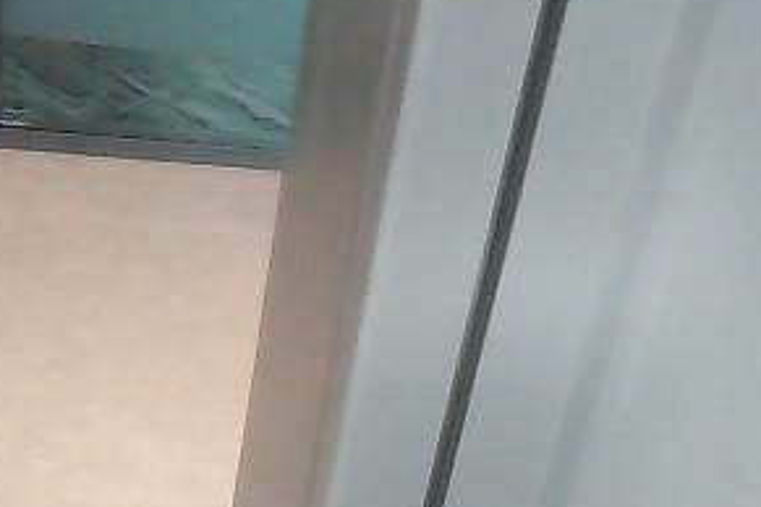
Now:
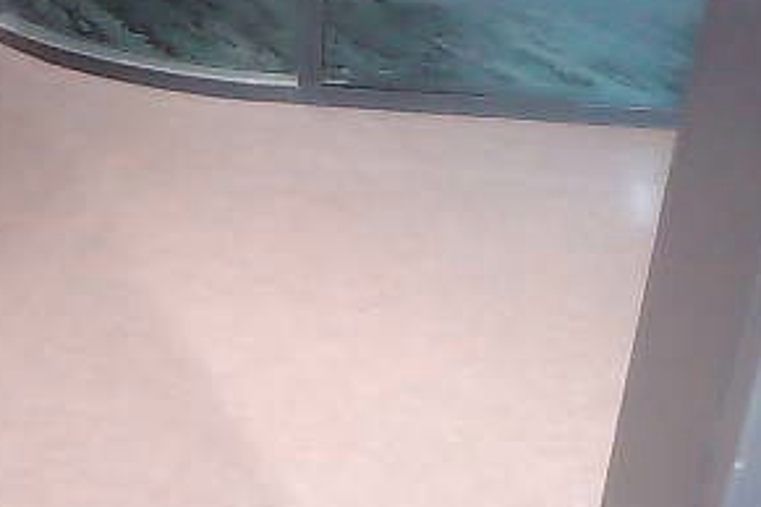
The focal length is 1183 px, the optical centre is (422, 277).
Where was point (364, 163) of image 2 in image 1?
[45, 212]
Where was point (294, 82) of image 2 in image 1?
out of view
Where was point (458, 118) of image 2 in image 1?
[148, 163]
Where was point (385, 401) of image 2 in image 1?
[61, 477]
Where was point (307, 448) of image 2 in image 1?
out of view
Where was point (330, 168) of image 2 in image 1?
[7, 218]
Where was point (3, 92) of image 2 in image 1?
out of view
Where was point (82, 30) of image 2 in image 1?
out of view
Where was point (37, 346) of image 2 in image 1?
out of view
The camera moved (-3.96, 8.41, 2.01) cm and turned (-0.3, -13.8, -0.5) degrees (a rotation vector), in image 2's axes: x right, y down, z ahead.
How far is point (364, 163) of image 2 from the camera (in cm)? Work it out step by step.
Same point in image 1: (45, 212)
Lens distortion: small
Corrected for the turn = (45, 212) rotated by (0.3, 13.8, 0.5) degrees = (342, 207)
Disparity in y = 207 - 163 = 44 px
Pixels from centre = 207 - 277 = -70 px
Depth = (focal length * move down - pixels from centre * move ahead) / disparity = (1183 * 8.41 - (-70) * 2.01) / 44 = (9949.03 - (-140.7)) / 44 = 10089.73 / 44 = 229.3 cm
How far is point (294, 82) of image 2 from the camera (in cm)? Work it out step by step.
Same point in image 1: out of view, so can't triangulate
Estimated depth: about 262.5 cm
